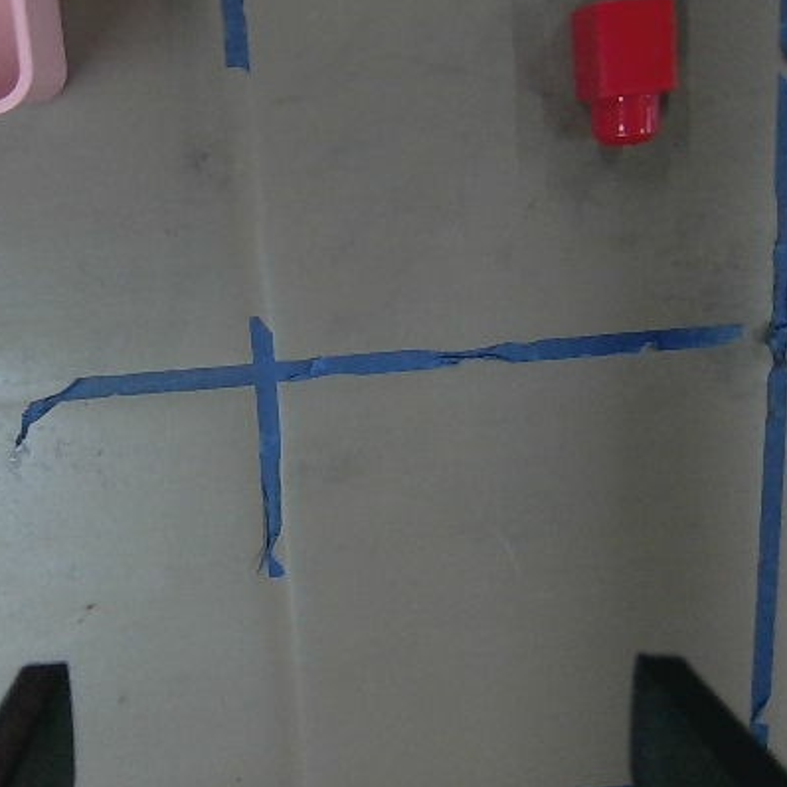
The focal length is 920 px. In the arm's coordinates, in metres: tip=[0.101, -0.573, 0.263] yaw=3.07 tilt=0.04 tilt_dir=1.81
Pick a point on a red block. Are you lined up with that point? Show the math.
Red block: at (623, 36)
Going straight down, the gripper lands at: (298, 385)
Offset right in the picture ≈ 0.129 m
Offset up in the picture ≈ 0.146 m
Picture right, in the arm's axes = (cos(yaw), sin(yaw)) = (cos(3.07), sin(3.07)) = (-0.997, 0.072)
Picture up, in the arm's axes = (-sin(yaw), cos(yaw)) = (-0.072, -0.997)
Move = offset right × picture right + offset up × picture up = 0.129 × (-0.997, 0.072) + 0.146 × (-0.072, -0.997) = (-0.139, -0.136) m
New position = tip + move = (0.101, -0.573) + (-0.139, -0.136) = (-0.038, -0.709) m
Length of the move = √((-0.139)² + (-0.136)²) = 0.194 m
Lined up (within 0.02 m)? 0.194 ≥ 0.02, so no
